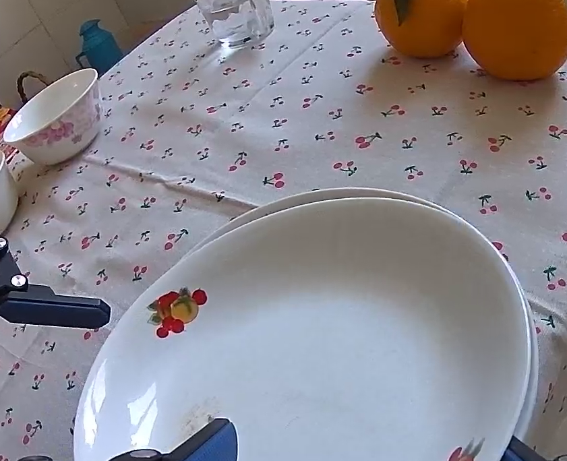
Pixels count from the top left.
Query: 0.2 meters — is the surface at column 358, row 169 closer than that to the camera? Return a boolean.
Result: false
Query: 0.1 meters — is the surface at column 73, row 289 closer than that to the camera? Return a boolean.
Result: false
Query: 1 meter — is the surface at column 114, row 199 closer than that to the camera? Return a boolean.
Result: true
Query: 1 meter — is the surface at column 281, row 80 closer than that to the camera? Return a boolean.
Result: true
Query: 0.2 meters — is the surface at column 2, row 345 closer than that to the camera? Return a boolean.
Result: false
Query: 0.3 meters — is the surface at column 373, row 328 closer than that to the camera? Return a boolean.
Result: true
